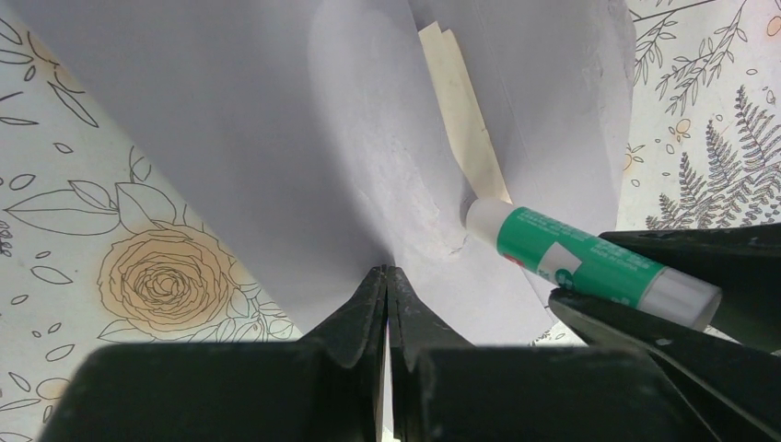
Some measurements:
<question>What is the real-world size of the green glue stick at its longest, in millimetres? Just the number.</question>
<answer>78</answer>
<question>Looking at the green glue stick, how wide is it, in millimetres? Just the number.</question>
<answer>17</answer>
